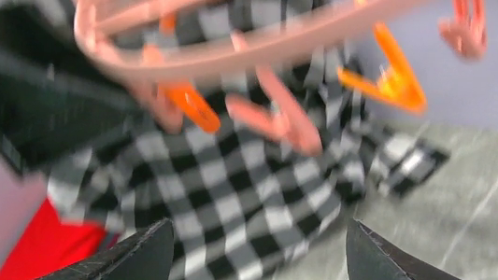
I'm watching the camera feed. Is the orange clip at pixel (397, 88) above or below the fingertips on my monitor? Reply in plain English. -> The orange clip at pixel (397, 88) appears above the fingertips in the 2D image.
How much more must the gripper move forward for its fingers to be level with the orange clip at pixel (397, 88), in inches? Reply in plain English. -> Moving straight along its axis, the tool tip reaches the level of the orange clip at pixel (397, 88) after 3.6 inches.
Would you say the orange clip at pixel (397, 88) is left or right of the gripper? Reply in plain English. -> Horizontally, the orange clip at pixel (397, 88) is offset from the gripper to the right.
